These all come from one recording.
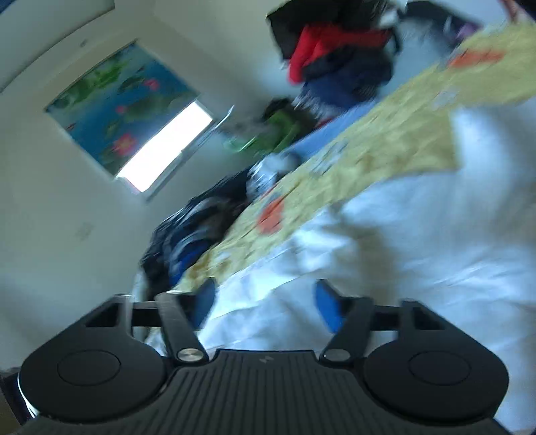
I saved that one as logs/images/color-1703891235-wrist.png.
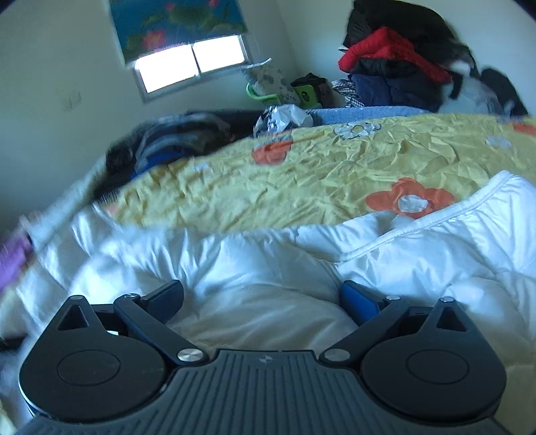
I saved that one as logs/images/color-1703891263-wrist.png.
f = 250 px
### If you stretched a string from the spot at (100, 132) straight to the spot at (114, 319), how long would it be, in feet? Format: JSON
{"answer_ft": 6.8}

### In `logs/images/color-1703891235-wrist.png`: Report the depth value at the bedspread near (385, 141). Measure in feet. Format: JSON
{"answer_ft": 1.2}

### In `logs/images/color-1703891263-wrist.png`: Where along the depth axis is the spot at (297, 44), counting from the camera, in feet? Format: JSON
{"answer_ft": 7.1}

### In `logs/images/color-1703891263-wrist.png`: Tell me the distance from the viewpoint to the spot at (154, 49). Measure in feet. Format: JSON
{"answer_ft": 5.1}

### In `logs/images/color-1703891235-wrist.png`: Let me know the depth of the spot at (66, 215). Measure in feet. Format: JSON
{"answer_ft": 5.3}

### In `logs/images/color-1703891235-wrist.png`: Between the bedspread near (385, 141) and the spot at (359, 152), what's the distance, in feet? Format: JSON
{"answer_ft": 0.2}

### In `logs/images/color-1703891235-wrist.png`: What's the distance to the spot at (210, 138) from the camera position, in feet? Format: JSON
{"answer_ft": 7.5}

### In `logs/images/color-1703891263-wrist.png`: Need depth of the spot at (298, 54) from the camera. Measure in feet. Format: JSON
{"answer_ft": 7.3}

